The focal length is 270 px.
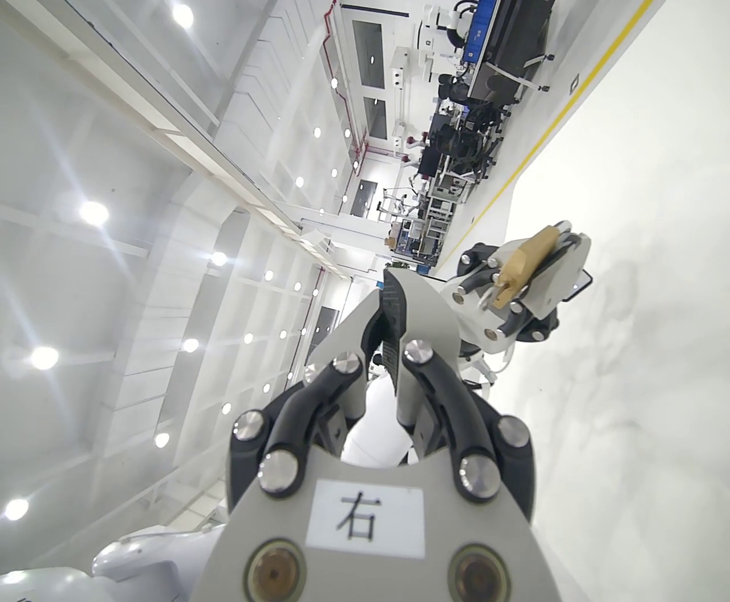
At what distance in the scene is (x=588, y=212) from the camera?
339 mm

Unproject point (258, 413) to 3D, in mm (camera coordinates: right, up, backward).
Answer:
(-31, -36, -73)

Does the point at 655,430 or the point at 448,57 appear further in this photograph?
the point at 448,57

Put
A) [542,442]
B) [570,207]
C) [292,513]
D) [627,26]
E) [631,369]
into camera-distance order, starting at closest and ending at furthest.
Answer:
[292,513] < [631,369] < [542,442] < [570,207] < [627,26]

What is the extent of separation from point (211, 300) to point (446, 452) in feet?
14.66

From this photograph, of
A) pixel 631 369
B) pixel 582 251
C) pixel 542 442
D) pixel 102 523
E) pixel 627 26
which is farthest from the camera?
pixel 102 523

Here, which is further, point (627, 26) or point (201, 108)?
point (201, 108)

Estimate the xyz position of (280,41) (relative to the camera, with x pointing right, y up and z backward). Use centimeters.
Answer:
(-114.9, 308.0, -333.6)

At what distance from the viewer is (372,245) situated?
5.15 m

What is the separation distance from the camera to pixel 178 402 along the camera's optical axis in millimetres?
3732

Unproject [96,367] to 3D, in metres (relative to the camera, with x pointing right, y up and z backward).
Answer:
(-2.931, -0.920, -2.652)

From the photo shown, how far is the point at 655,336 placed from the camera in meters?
0.21

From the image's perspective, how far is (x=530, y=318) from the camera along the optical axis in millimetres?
180

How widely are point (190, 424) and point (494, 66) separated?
6.03 m

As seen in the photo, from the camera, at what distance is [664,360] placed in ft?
0.64

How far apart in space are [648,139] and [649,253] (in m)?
0.13

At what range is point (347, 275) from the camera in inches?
269.24

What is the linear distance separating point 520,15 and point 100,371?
17.218ft

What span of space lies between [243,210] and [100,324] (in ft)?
7.54

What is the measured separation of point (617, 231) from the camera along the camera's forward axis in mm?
281

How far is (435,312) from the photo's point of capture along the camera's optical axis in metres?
0.10

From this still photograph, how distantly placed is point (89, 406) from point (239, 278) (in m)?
2.45

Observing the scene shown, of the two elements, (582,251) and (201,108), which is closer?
(582,251)
